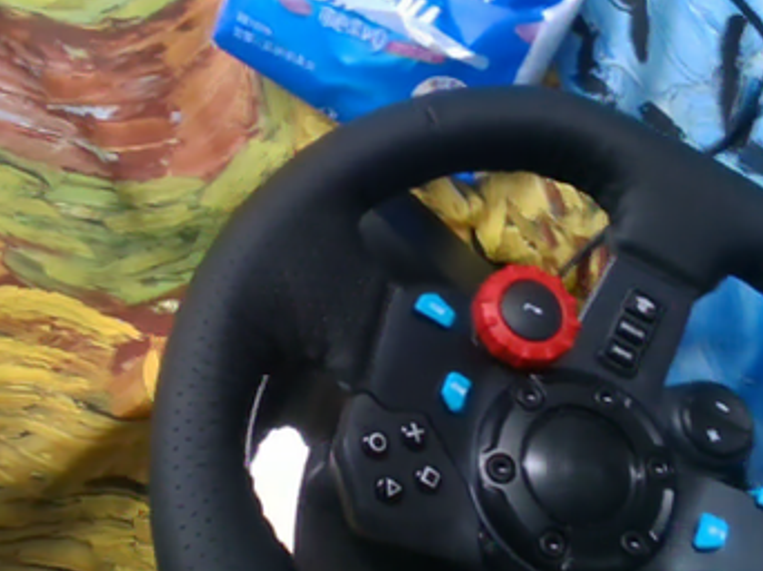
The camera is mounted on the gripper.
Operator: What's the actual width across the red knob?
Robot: 3.6 cm
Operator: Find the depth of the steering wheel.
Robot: 32.8 cm
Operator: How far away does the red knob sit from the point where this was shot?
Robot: 33.9 cm
